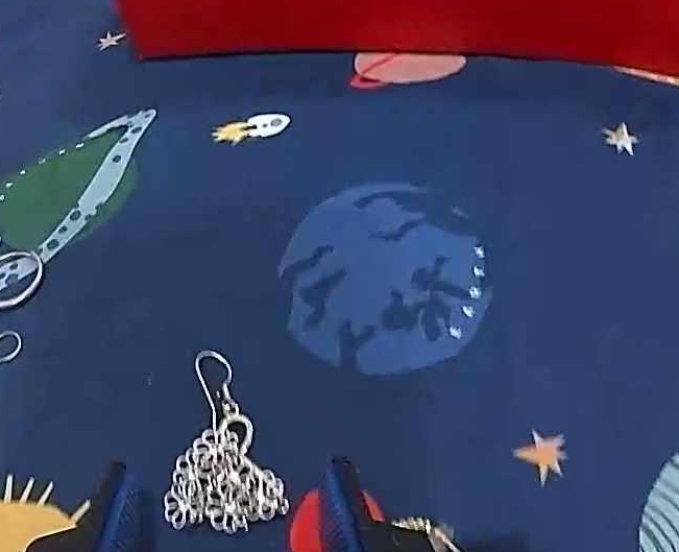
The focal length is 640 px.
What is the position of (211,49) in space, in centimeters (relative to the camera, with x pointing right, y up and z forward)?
(-4.1, 7.7, 20.6)

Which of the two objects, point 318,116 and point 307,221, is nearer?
point 307,221

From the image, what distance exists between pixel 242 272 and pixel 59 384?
0.05 m

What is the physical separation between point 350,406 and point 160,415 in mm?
42

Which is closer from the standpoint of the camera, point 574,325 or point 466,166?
point 574,325

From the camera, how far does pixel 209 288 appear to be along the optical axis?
0.15 metres

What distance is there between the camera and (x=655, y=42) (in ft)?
0.58

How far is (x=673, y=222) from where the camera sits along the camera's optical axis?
0.15 metres

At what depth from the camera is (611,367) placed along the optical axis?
0.437 ft

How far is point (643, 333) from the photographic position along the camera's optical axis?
13.7 centimetres

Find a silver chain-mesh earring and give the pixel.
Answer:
[223,473]

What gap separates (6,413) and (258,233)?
78 millimetres

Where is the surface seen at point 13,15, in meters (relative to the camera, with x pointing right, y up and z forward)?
(-0.147, 0.127, 0.259)

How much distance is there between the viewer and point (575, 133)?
0.17m

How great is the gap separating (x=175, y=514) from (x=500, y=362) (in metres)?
0.08

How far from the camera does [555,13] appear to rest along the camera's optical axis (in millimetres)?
176

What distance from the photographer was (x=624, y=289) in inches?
5.65

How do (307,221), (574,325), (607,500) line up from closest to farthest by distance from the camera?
1. (607,500)
2. (574,325)
3. (307,221)
